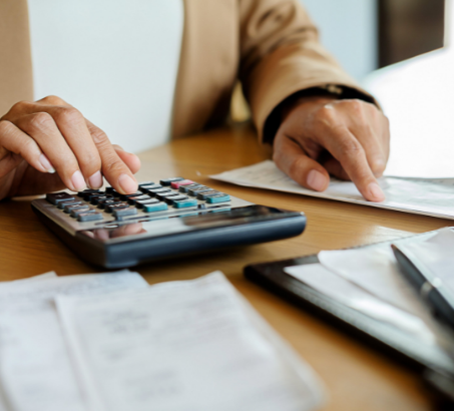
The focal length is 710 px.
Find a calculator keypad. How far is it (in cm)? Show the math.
Pixel: (138, 199)
Opposite edges: (52, 203), (229, 195)
Apparent size = sqrt((229 - 52)^2 + (203 - 195)^2) = 177 px
Physical size: about 11.6 cm
Distance = focal length * physical size / apparent size = 710 * 11.6 / 177 = 46.5 cm
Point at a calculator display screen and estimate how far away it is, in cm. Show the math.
Pixel: (184, 224)
Opposite edges: (80, 232), (299, 214)
Apparent size = sqrt((299 - 80)^2 + (232 - 214)^2) = 220 px
Physical size: about 12.7 cm
Distance = focal length * physical size / apparent size = 710 * 12.7 / 220 = 41.0 cm
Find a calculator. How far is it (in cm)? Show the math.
Pixel: (159, 222)
Opposite edges: (43, 222), (304, 222)
Apparent size = 304 - 43 = 261 px
Physical size: about 15.4 cm
Distance = focal length * physical size / apparent size = 710 * 15.4 / 261 = 41.9 cm
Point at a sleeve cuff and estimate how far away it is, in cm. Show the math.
Pixel: (308, 92)
Opposite edges: (264, 124), (354, 88)
Apparent size = sqrt((354 - 264)^2 + (124 - 88)^2) = 97 px
Physical size: about 10.6 cm
Distance = focal length * physical size / apparent size = 710 * 10.6 / 97 = 77.6 cm
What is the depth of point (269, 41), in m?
1.046
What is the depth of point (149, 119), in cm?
90.3
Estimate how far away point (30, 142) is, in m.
0.503
